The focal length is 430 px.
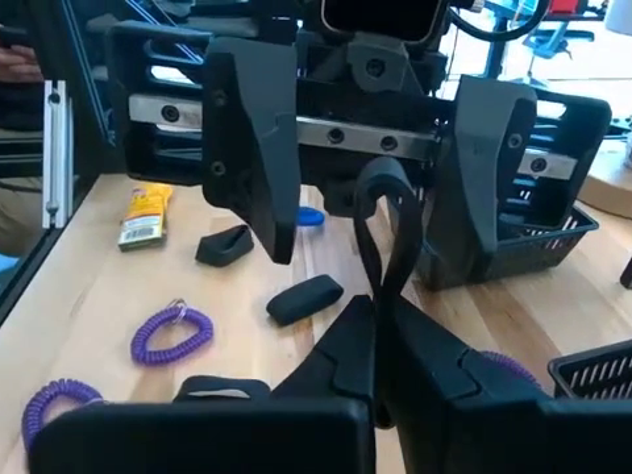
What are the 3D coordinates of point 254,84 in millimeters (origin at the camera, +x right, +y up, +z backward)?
(-18, 46, -131)

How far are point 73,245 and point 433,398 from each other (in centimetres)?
41.6

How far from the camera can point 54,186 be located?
43.4 cm

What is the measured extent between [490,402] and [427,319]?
33 millimetres

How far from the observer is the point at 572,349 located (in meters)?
0.299

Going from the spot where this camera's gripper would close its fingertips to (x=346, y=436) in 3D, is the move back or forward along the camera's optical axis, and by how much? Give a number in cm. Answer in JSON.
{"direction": "back", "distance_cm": 7.3}

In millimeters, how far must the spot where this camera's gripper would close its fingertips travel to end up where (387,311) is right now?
16

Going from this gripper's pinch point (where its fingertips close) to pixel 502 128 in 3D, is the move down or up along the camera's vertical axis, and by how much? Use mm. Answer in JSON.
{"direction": "up", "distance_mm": 54}

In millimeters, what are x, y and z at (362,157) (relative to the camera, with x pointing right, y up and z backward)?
(18, 31, -165)

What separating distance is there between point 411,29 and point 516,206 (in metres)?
0.085

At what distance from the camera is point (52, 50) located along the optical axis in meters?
0.429

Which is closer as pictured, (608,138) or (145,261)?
(145,261)

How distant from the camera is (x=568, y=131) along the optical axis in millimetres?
159

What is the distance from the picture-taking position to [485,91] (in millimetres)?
139

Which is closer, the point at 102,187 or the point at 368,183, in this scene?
the point at 368,183

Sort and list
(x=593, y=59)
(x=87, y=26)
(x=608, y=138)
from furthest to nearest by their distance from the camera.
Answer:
(x=593, y=59) → (x=608, y=138) → (x=87, y=26)

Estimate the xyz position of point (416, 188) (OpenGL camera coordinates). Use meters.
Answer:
(0.040, 0.019, -0.167)

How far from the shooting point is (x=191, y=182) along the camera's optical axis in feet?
0.583

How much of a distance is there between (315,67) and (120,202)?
1.196ft

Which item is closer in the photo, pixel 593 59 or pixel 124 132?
pixel 124 132

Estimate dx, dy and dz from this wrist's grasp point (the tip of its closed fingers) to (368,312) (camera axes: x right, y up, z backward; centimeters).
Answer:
(-0.6, 0.2, 1.6)

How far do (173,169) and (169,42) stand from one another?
49mm

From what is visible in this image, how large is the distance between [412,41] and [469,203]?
8.8 cm

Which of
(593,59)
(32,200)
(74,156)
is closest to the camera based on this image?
(74,156)

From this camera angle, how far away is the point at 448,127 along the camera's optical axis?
14.0 cm

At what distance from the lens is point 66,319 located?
1.081ft

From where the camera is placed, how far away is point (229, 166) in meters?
0.151
